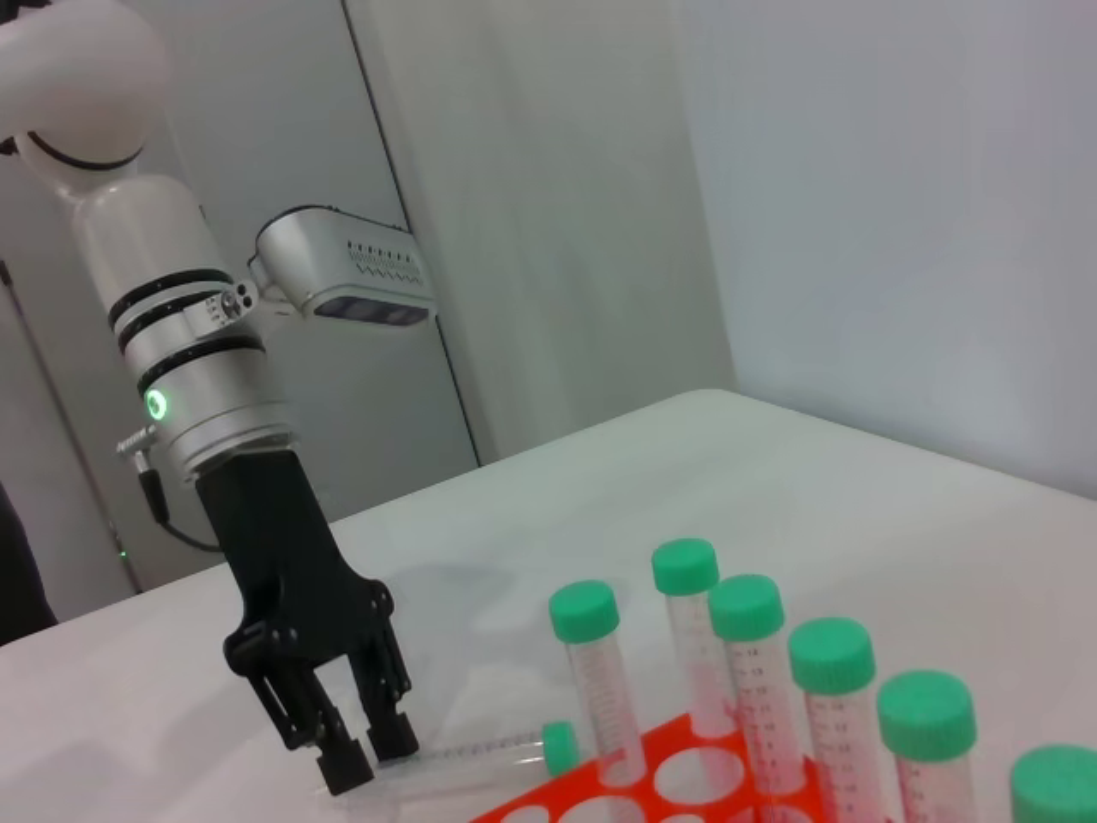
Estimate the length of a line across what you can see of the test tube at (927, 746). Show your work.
Actual span ≈ 1.8 cm
Endpoints: (887, 746), (972, 746)
Span in the image = 972 - 887 = 85 px
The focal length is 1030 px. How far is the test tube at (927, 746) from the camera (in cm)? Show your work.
Distance from the camera = focal length * actual span / span in the image = 1030 * 1.8 / 85 = 21.8 cm
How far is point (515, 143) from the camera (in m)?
1.451
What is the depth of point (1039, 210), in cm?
53.3
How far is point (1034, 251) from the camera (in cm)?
54.6
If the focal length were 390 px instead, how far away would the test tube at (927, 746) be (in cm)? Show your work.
Distance from the camera = focal length * actual span / span in the image = 390 * 1.8 / 85 = 8.3 cm
